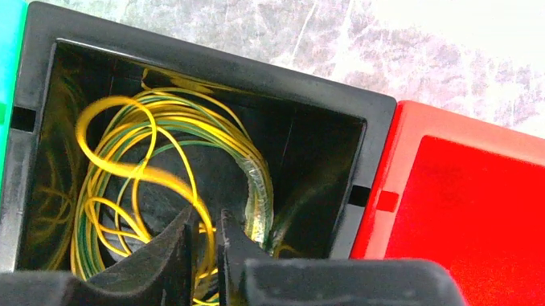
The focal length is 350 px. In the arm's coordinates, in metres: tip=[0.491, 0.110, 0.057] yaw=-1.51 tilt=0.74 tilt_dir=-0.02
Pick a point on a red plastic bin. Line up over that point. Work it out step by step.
Red plastic bin: at (461, 209)
Spot straight below the gripper: (205, 195)
Offset right in the image ~ 0.155 m
Offset up in the image ~ -0.011 m
Image right, in the arm's axes = (cos(yaw), sin(yaw)) = (cos(-1.51), sin(-1.51)) = (0.061, -0.998)
Image up, in the arm's axes = (-sin(yaw), cos(yaw)) = (0.998, 0.061)
Move = offset right * image right + offset up * image up = 0.155 * (0.061, -0.998) + (-0.011) * (0.998, 0.061) = (-0.002, -0.155) m
Goal = tip + move = (0.491, 0.110) + (-0.002, -0.155) = (0.489, -0.045) m
Distance to move = sqrt((-0.002)**2 + (-0.155)**2) = 0.155 m
Lined up before moving (within 0.02 m)? 0.155 >= 0.02, so no
